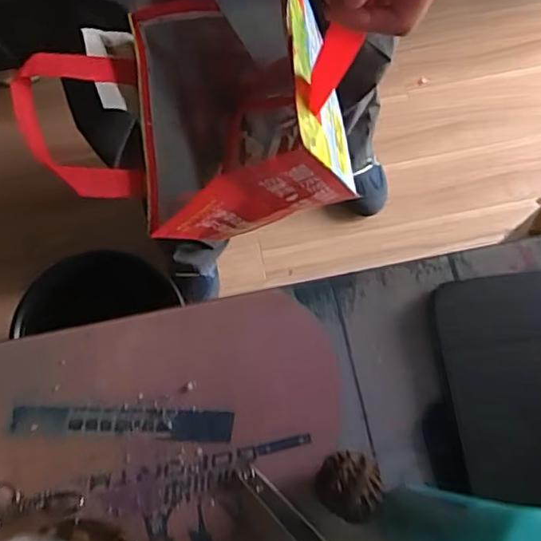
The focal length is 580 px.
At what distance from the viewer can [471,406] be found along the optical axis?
1.288ft

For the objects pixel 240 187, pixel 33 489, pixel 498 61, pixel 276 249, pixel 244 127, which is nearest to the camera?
pixel 33 489

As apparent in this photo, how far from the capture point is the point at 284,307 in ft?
1.39

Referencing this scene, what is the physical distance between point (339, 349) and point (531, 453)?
0.14 meters

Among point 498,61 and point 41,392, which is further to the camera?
point 498,61

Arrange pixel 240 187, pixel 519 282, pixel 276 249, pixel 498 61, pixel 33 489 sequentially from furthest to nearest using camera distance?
pixel 498 61, pixel 276 249, pixel 240 187, pixel 519 282, pixel 33 489

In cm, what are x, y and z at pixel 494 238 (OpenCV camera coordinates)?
(47.0, -6.8, 122.1)

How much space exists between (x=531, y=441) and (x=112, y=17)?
0.58 m

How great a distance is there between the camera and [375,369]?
1.345 ft

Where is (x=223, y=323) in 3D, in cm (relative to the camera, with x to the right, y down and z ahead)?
(-3.4, 3.9, 42.0)

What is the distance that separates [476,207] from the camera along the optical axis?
48.53 inches

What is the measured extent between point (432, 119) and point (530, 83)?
275 millimetres

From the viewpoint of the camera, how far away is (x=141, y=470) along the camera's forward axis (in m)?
0.39

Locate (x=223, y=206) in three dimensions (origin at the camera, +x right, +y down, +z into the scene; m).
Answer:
(-0.043, -0.058, 0.521)

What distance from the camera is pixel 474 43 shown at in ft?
4.69

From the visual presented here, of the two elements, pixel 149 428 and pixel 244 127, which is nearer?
pixel 149 428

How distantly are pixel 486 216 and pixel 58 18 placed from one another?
0.93m

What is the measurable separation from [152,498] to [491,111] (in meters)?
1.25

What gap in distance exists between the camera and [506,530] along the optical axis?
20.8cm

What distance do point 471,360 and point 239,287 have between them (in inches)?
31.90

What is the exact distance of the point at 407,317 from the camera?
1.379 feet

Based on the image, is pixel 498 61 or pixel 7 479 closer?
pixel 7 479

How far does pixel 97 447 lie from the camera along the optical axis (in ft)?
1.29
